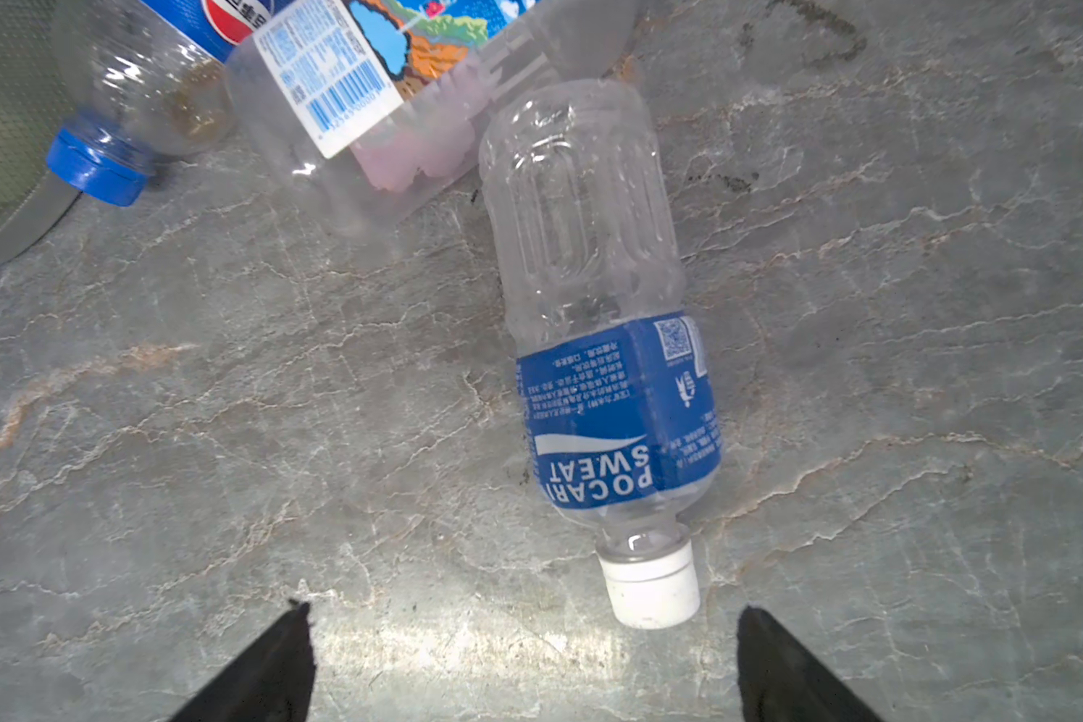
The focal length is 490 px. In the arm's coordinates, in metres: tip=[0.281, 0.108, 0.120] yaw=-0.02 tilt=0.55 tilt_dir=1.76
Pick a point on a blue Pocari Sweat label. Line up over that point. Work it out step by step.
Blue Pocari Sweat label: pixel (611, 362)
Spot straight below the gripper: (550, 505)
Gap right in the picture ≈ 0.021 m
Gap up in the picture ≈ 0.052 m
Picture right, in the arm's axes = (cos(yaw), sin(yaw)) = (cos(-0.02), sin(-0.02)) = (1.000, -0.020)
Picture up, in the arm's axes = (-sin(yaw), cos(yaw)) = (0.020, 1.000)
Move = gap right × picture right + gap up × picture up = 0.021 × (1.000, -0.020) + 0.052 × (0.020, 1.000) = (0.022, 0.052) m
Goal = tip + move = (0.281, 0.108) + (0.022, 0.052) = (0.303, 0.160) m
Distance to move = √(0.022² + 0.052²) = 0.056 m
Lined up to begin with (within 0.02 m)? 0.056 ≥ 0.02, so no
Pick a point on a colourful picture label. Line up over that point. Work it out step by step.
Colourful picture label: pixel (416, 54)
Spot straight below the gripper: (550, 505)
Gap right in the picture ≈ -0.036 m
Gap up in the picture ≈ 0.139 m
Picture right, in the arm's axes = (cos(yaw), sin(yaw)) = (cos(-0.02), sin(-0.02)) = (1.000, -0.020)
Picture up, in the arm's axes = (-sin(yaw), cos(yaw)) = (0.020, 1.000)
Move = gap right × picture right + gap up × picture up = -0.036 × (1.000, -0.020) + 0.139 × (0.020, 1.000) = (-0.033, 0.140) m
Goal = tip + move = (0.281, 0.108) + (-0.033, 0.140) = (0.248, 0.248) m
Distance to move = √((-0.033)² + 0.140²) = 0.144 m
Lined up to begin with (within 0.02 m)? 0.144 ≥ 0.02, so no
